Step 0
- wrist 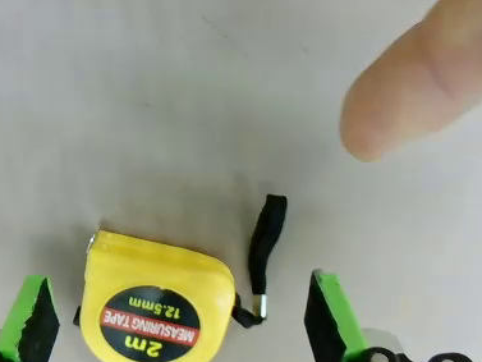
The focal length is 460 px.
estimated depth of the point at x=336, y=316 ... 5.1 inches
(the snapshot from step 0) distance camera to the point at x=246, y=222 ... 7.3 inches
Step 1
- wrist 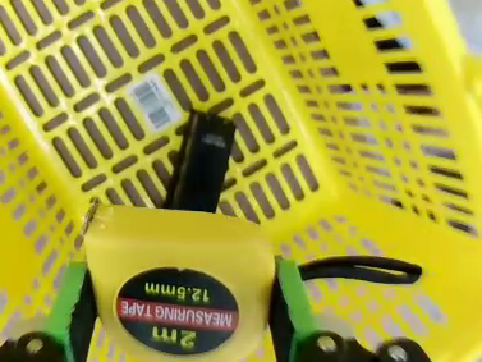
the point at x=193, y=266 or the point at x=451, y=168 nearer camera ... the point at x=193, y=266
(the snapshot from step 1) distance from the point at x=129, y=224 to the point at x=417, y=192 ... 7.3 inches
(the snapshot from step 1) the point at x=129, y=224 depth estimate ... 5.4 inches
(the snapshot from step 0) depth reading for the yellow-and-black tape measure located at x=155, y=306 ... 6.7 inches
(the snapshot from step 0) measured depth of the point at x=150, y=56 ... 6.3 inches
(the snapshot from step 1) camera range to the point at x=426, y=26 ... 6.8 inches
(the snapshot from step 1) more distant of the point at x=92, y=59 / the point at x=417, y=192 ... the point at x=92, y=59
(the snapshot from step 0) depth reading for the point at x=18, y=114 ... 6.3 inches
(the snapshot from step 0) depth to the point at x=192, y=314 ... 6.8 inches
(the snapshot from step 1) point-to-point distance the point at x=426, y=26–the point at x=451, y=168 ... 3.0 inches
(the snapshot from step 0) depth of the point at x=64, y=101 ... 6.3 inches
